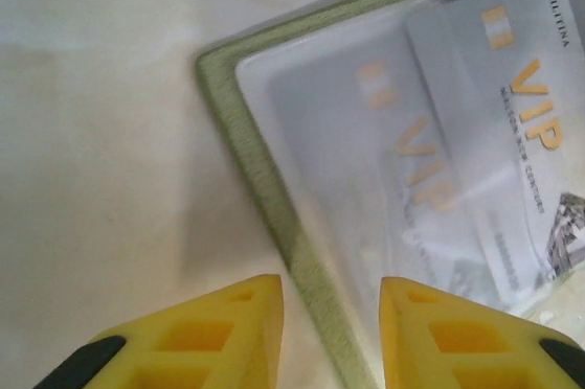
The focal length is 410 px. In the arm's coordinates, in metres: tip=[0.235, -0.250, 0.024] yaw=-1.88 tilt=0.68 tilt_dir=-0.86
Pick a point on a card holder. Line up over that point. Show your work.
Card holder: pixel (262, 196)
Going straight down, the gripper lands at: (314, 286)
Error right in the picture ≈ -0.014 m
Error up in the picture ≈ 0.023 m
Picture right, in the arm's axes = (cos(yaw), sin(yaw)) = (cos(-1.88), sin(-1.88)) = (-0.304, -0.953)
Picture up, in the arm's axes = (-sin(yaw), cos(yaw)) = (0.953, -0.304)
Move = error right × picture right + error up × picture up = -0.014 × (-0.304, -0.953) + 0.023 × (0.953, -0.304) = (0.026, 0.006) m
Goal = tip + move = (0.235, -0.250) + (0.026, 0.006) = (0.261, -0.244) m
Length of the move = √(0.026² + 0.006²) = 0.027 m
Lined up to begin with (within 0.02 m)? 0.027 ≥ 0.02, so no
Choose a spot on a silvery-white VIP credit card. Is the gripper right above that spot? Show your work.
Silvery-white VIP credit card: pixel (523, 122)
Going straight down, the gripper lands at: (314, 286)
Error right in the picture ≈ 0.058 m
Error up in the picture ≈ 0.044 m
Picture right, in the arm's axes = (cos(yaw), sin(yaw)) = (cos(-1.88), sin(-1.88)) = (-0.304, -0.953)
Picture up, in the arm's axes = (-sin(yaw), cos(yaw)) = (0.953, -0.304)
Move = error right × picture right + error up × picture up = 0.058 × (-0.304, -0.953) + 0.044 × (0.953, -0.304) = (0.024, -0.069) m
Goal = tip + move = (0.235, -0.250) + (0.024, -0.069) = (0.259, -0.319) m
Length of the move = √(0.024² + (-0.069)²) = 0.073 m
Lined up (within 0.02 m)? 0.073 ≥ 0.02, so no
